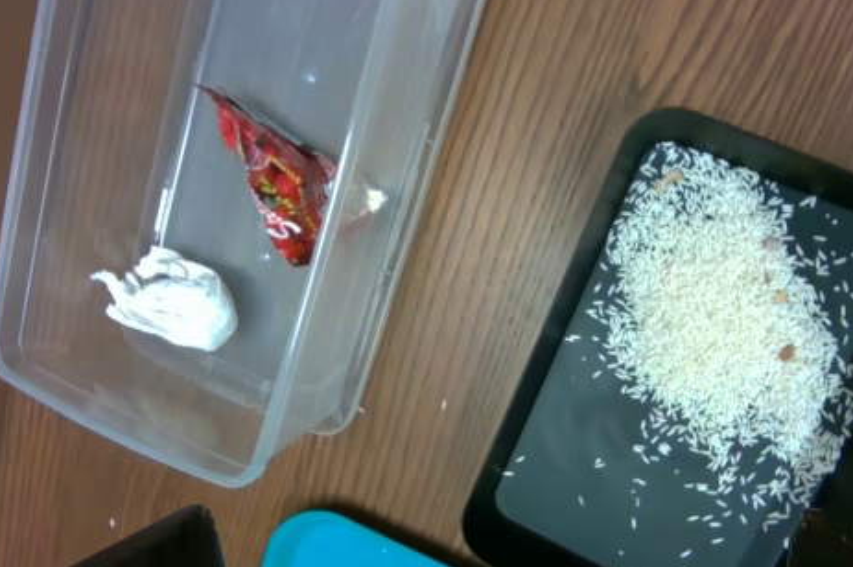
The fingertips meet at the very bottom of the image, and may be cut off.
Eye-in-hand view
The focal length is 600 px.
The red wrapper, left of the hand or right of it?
Left.
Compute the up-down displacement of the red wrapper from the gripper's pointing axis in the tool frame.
8 mm up.
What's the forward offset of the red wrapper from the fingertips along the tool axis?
278 mm.
